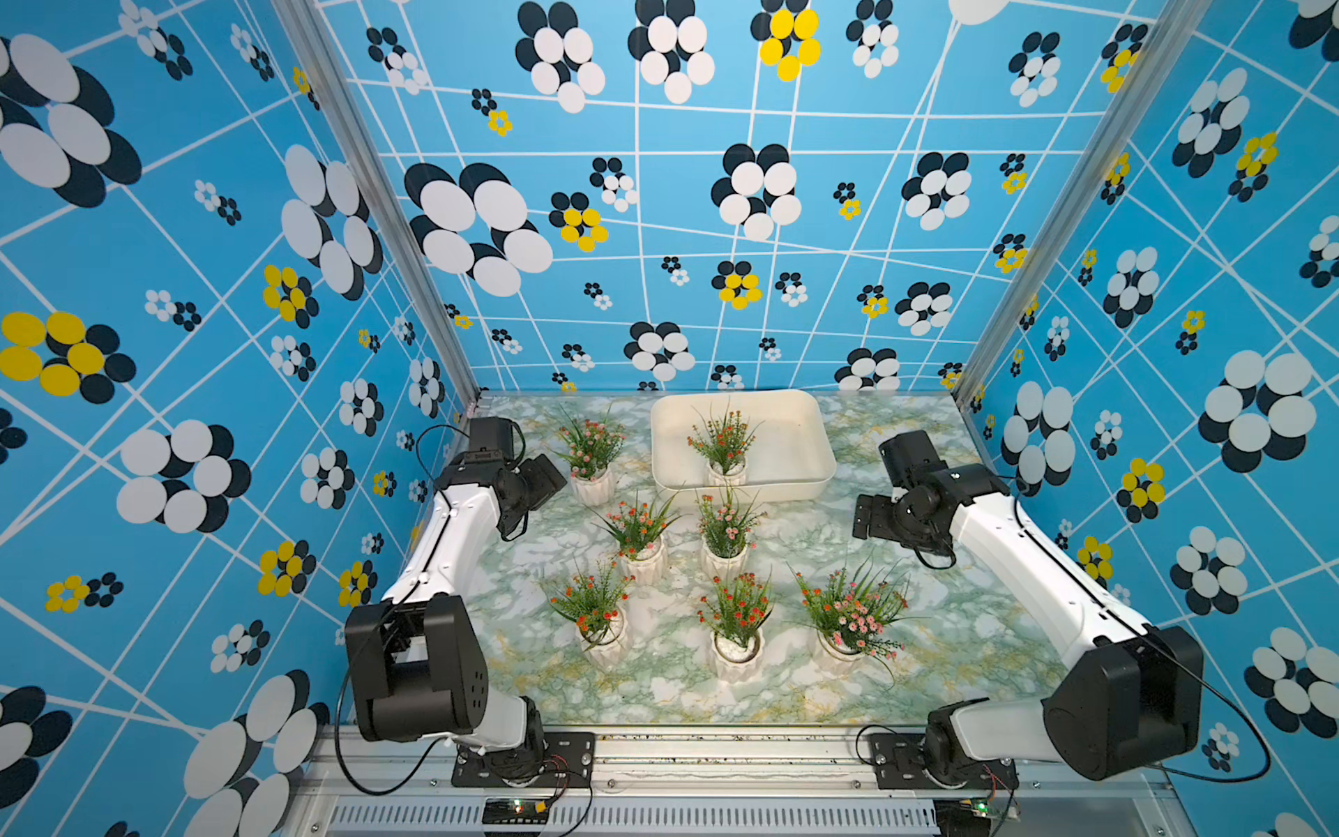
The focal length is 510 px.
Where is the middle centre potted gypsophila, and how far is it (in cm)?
(726, 523), 86.2 cm
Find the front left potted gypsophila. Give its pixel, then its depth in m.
(595, 604), 0.788 m
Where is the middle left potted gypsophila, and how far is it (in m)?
(639, 529), 0.849 m
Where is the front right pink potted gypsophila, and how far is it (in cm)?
(855, 616), 73.4 cm
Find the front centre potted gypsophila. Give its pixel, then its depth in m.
(738, 613), 0.740 m
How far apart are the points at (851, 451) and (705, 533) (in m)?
0.432
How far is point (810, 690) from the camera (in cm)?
81.8
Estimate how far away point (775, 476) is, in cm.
108.0
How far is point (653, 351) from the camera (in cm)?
118.6
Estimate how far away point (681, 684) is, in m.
0.824
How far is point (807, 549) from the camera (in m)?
0.972
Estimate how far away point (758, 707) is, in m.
0.803
